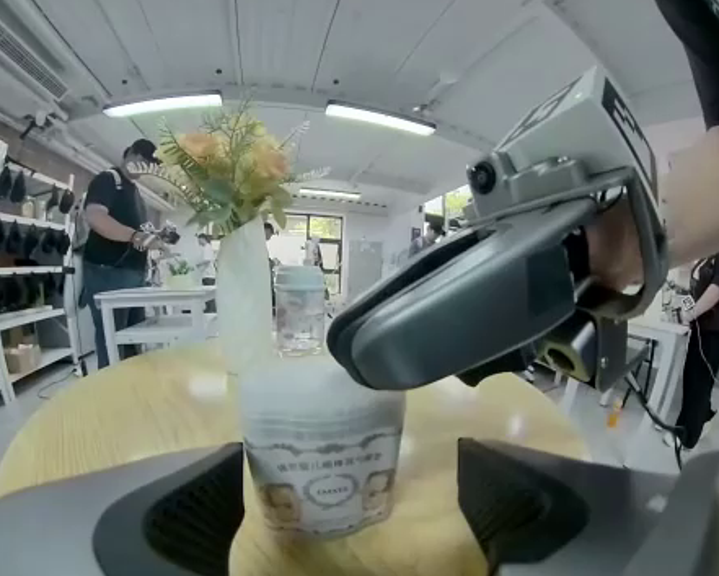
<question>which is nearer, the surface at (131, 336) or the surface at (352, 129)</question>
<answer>The surface at (131, 336).</answer>
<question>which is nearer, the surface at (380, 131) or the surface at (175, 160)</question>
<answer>The surface at (175, 160).</answer>
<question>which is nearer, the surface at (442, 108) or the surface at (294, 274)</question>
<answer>The surface at (294, 274).</answer>
